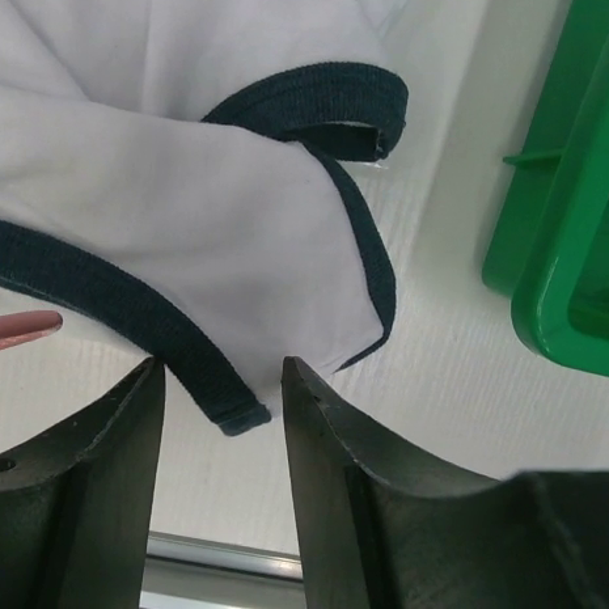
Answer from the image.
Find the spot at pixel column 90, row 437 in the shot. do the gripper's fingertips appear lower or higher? The gripper's fingertips are higher in the shot.
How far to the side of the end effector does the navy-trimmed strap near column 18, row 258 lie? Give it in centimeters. Should be 5.3 centimeters left.
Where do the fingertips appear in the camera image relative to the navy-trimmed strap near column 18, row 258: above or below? The fingertips appear below the navy-trimmed strap near column 18, row 258 in the camera image.
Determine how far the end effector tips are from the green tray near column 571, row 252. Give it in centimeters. About 10.7 centimeters from the green tray near column 571, row 252.
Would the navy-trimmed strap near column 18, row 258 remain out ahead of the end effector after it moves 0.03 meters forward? no
